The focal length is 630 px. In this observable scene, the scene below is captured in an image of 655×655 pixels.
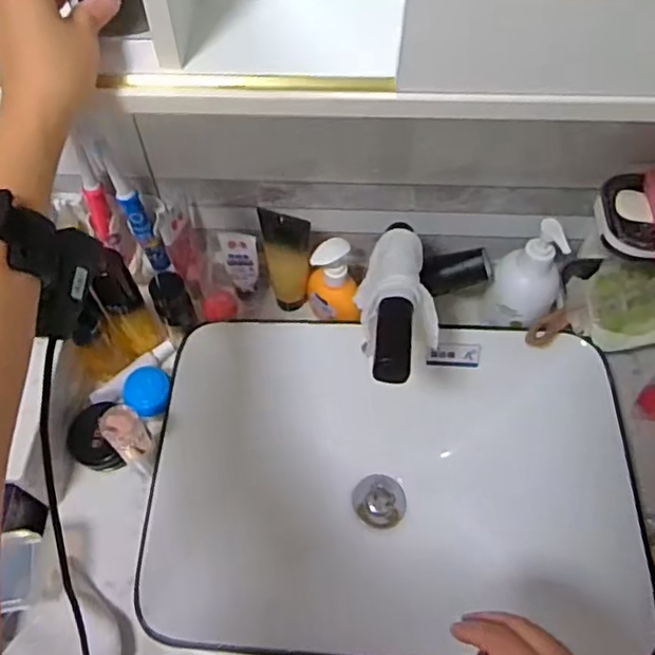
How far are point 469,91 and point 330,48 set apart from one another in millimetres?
113

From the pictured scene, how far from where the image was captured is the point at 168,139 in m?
0.630

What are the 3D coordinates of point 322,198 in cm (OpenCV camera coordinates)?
(-0.6, -14.4, 70.2)

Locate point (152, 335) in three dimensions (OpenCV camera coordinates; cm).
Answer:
(-20.7, 0.9, 74.1)

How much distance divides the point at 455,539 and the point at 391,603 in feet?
0.316

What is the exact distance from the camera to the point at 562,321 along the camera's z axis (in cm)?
69.7

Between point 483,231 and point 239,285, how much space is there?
0.286 metres

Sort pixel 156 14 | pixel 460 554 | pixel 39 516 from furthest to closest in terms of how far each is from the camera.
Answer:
pixel 460 554, pixel 39 516, pixel 156 14

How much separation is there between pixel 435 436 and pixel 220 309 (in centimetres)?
28.4

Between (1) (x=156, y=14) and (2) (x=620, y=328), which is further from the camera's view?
(2) (x=620, y=328)

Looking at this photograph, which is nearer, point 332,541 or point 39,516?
point 39,516

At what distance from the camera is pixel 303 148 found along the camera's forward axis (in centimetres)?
74.5

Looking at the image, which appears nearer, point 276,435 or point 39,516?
point 39,516

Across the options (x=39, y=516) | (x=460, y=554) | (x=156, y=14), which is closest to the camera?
(x=156, y=14)

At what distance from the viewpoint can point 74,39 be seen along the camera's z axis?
37.6 cm

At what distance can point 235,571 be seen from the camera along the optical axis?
0.632m

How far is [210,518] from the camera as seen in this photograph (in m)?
0.643

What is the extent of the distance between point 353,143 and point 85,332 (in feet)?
1.199

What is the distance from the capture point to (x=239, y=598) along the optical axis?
2.037 ft

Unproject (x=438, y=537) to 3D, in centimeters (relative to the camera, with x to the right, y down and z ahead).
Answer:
(12.0, 22.7, 70.2)

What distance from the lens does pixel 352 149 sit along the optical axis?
28.88 inches

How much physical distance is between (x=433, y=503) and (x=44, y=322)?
0.486 m

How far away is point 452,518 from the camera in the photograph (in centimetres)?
70.5
